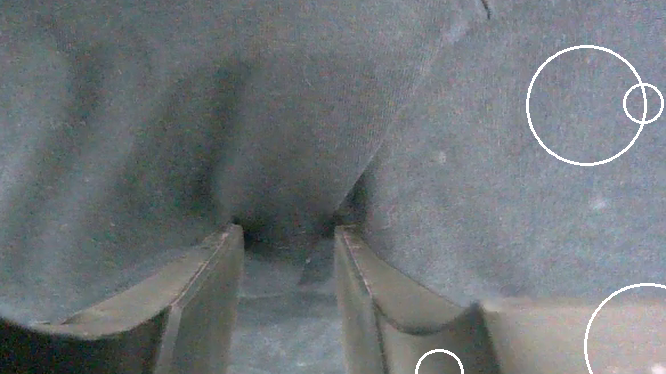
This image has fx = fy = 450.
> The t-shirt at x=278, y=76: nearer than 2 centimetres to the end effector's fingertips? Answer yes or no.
no
